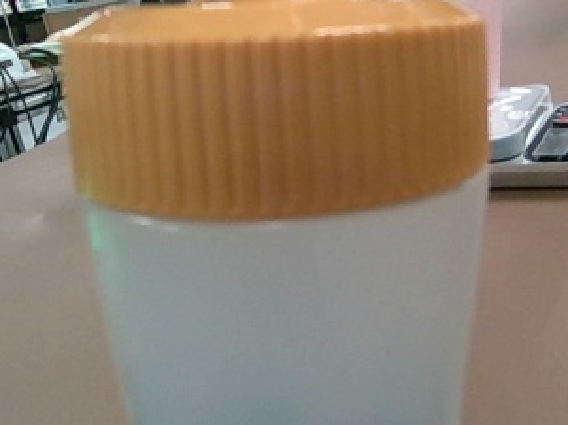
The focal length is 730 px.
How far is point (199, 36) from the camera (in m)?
0.073
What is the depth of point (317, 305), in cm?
7.8
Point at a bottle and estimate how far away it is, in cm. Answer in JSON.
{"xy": [278, 133], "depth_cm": 7.3}
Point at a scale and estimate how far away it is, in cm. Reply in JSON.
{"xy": [546, 146], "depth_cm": 48.0}
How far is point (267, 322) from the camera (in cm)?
7.8
